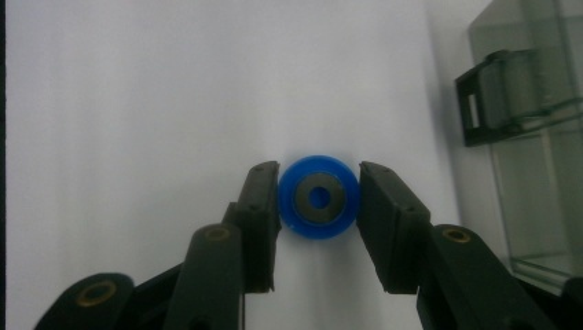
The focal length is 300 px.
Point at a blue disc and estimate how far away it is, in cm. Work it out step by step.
Location: (318, 191)
Edge pixels: (318, 156), (318, 238)
Size in the image = 238 - 156 = 82 px
Actual size ≈ 2.4 cm
Distance from the camera = focal length * actual size / size in the image = 300 * 2.4 / 82 = 8.8 cm
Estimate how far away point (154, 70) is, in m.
0.12
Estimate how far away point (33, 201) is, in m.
0.12
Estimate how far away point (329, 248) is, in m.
0.11
